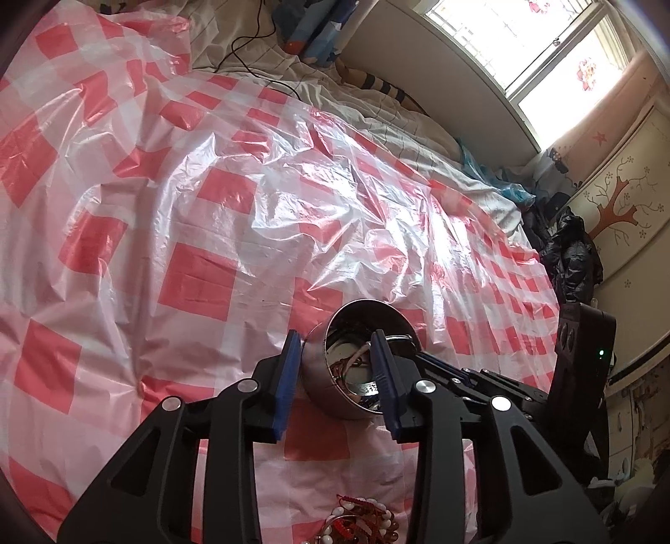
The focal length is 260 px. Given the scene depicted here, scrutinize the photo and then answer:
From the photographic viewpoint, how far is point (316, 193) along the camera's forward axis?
0.331m

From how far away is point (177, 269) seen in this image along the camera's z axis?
0.572ft

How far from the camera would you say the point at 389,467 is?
0.178m

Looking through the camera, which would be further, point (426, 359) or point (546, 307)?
point (546, 307)

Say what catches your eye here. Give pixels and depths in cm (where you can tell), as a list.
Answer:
- red-and-white checked plastic sheet [202,275]: 18.5 cm
- steel cup [335,376]
- beaded bracelet [360,518]

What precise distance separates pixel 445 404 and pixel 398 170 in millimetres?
565

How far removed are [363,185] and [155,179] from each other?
1.059 feet

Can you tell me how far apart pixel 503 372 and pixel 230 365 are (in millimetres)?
410

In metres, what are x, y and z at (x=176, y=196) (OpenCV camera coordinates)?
(-0.142, -0.070, 0.197)

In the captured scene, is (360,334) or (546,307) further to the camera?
(546,307)

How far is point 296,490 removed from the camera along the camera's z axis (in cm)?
13.5

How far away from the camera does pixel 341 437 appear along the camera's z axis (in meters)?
0.182

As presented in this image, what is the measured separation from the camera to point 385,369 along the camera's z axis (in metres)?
0.090

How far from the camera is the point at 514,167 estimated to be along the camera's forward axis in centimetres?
106.7

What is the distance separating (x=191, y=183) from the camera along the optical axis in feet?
0.698

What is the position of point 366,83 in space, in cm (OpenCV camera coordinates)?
(12.0, -67.0, 72.6)

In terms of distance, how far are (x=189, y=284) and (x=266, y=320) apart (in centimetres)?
6.9

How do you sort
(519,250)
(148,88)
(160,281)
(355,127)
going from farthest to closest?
(519,250)
(355,127)
(148,88)
(160,281)
